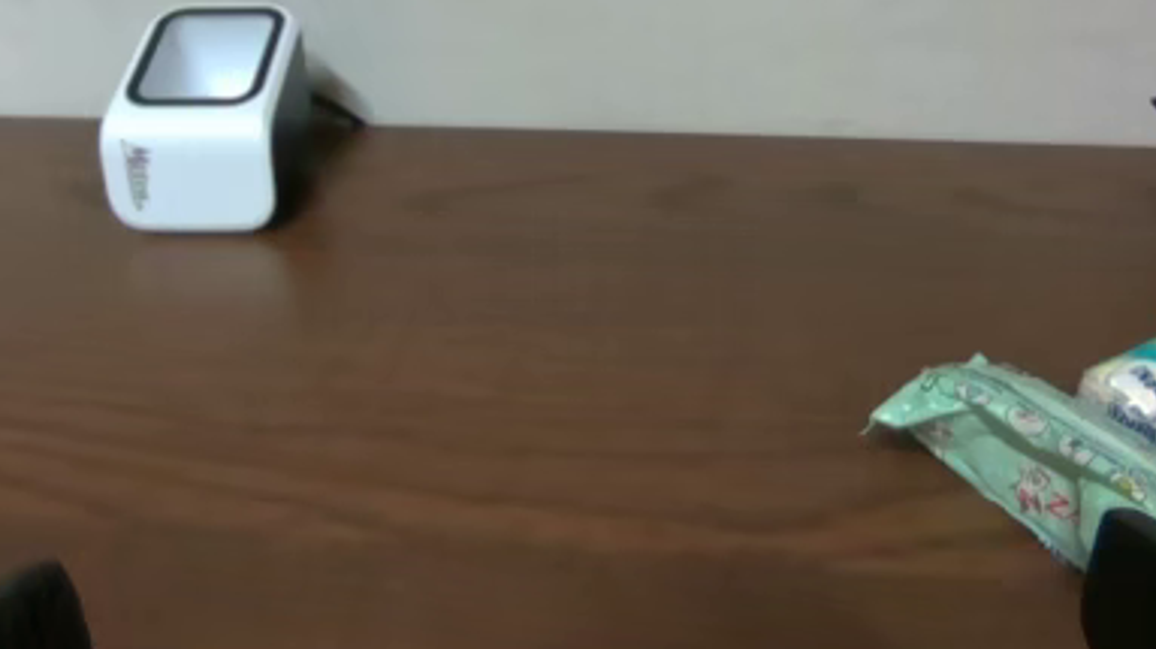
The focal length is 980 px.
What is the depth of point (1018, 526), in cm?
32.4
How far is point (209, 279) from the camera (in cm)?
46.7
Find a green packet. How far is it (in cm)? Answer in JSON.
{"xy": [1045, 457], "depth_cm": 30.1}
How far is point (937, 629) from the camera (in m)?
0.290
